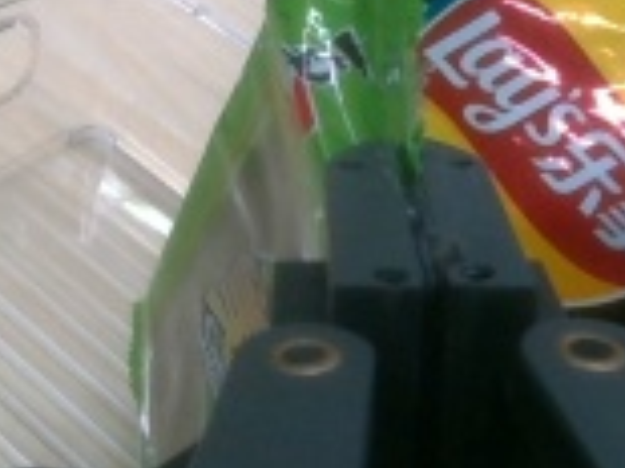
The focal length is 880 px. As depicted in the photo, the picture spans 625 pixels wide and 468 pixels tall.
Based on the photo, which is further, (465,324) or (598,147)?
(598,147)

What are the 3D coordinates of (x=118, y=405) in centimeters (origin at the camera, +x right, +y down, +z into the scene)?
(-5.8, 5.1, 26.8)

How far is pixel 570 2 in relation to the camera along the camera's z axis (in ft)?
0.466

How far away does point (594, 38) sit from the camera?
0.457ft

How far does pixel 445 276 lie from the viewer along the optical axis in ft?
0.265

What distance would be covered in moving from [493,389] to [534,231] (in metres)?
0.066

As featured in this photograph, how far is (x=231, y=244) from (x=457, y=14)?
61 millimetres

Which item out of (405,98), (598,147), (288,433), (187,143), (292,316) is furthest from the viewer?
(187,143)

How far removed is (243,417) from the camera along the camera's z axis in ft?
0.214

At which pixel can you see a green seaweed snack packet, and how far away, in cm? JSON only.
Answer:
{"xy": [243, 231], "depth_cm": 16.6}

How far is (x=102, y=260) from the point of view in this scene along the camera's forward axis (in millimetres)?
301

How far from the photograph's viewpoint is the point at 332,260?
83 millimetres

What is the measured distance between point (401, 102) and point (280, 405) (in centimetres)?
6.1

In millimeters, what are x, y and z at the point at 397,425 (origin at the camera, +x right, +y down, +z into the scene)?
(8, 17, 82)

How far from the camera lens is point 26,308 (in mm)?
281

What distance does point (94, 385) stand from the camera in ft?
0.888

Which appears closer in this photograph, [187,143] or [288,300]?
[288,300]

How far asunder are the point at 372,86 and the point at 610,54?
4.0cm
